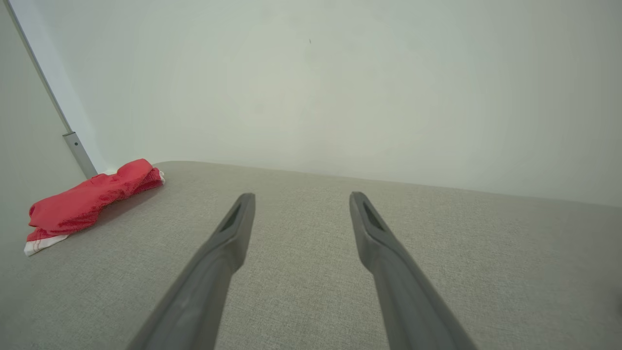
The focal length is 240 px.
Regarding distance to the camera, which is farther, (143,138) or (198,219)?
(143,138)

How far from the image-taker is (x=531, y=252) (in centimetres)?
25.3

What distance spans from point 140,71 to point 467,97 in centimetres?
86.6

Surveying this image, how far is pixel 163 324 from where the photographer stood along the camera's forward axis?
0.179ft

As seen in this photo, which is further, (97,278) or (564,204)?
(564,204)

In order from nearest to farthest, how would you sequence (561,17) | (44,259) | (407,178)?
(44,259) < (561,17) < (407,178)

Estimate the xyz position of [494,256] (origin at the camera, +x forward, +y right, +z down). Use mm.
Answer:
(250, 198, 89)

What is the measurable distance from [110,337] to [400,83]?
56.0 cm

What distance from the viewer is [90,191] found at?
0.352 meters

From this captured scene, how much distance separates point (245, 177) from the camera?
1.522 feet

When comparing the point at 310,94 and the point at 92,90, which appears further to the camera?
the point at 92,90

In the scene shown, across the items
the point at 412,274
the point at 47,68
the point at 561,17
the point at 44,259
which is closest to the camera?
the point at 412,274

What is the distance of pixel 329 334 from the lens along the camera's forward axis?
197mm

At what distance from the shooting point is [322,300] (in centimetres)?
22.2

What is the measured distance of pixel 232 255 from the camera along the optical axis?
8.2 cm

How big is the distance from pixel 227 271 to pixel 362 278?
0.193 m

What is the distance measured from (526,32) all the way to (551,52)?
5.3cm

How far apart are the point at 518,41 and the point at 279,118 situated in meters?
0.488

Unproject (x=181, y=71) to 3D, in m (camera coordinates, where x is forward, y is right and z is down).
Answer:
(0.650, -0.356, -0.285)

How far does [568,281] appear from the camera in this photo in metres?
0.217

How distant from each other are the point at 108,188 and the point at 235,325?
304mm

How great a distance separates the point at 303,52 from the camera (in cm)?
51.5

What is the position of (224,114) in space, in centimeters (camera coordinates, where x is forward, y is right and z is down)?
(66.2, -23.8, -16.6)
